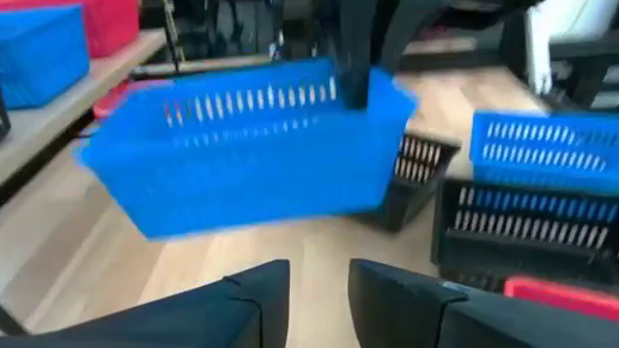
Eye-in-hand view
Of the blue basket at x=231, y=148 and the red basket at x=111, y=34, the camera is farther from the red basket.
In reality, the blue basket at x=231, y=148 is 0.133 metres wide.
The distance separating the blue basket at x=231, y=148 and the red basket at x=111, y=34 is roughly 0.397 metres.
